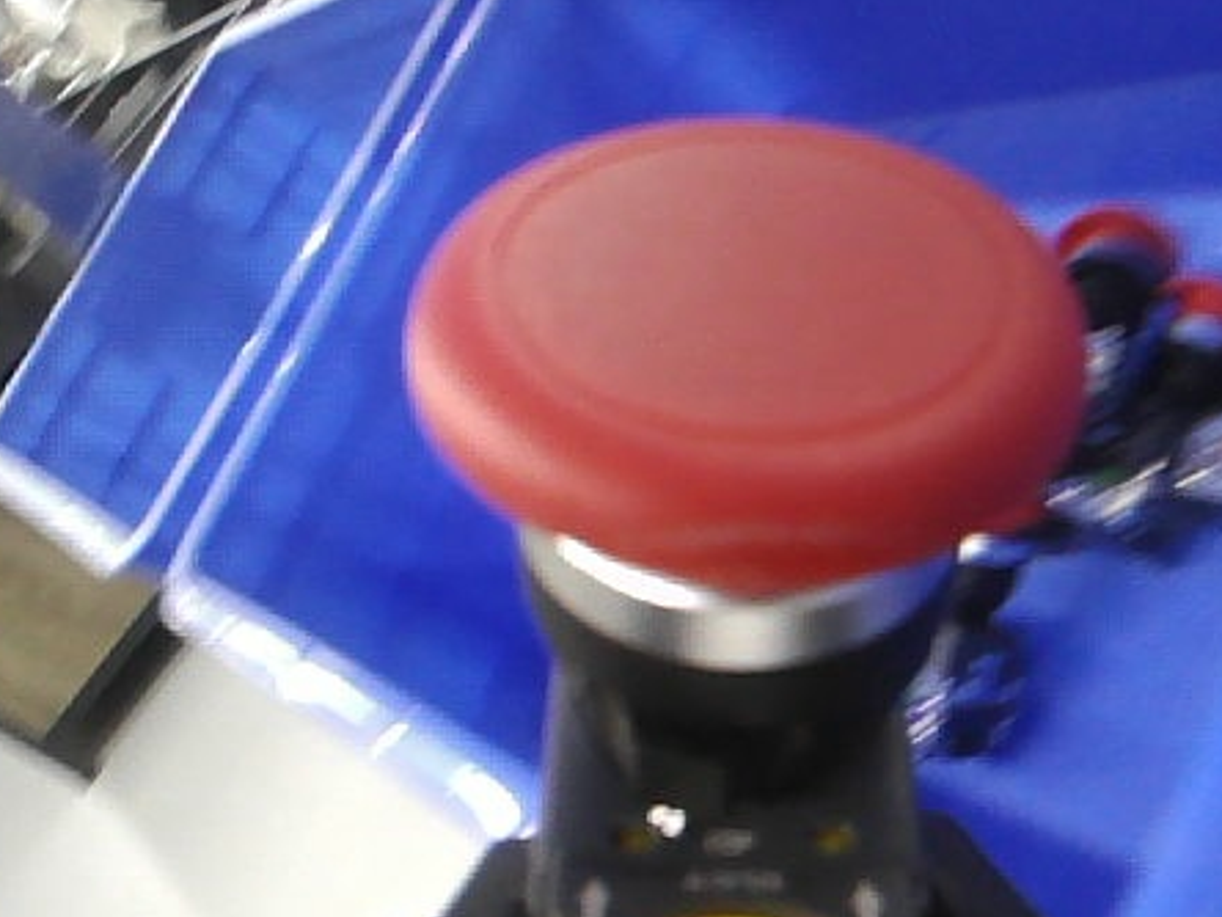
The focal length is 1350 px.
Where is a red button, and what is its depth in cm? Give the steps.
Position in the image: (752, 356)
Edge pixels: (411, 357), (1080, 357)
Apparent size = 1080 − 411 = 669 px
Real size ≈ 3.6 cm
Distance from the camera = focal length × real size / apparent size = 1350 × 3.6 / 669 = 7.3 cm
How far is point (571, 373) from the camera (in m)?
0.071
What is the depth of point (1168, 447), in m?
0.372
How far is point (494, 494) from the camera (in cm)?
7.3
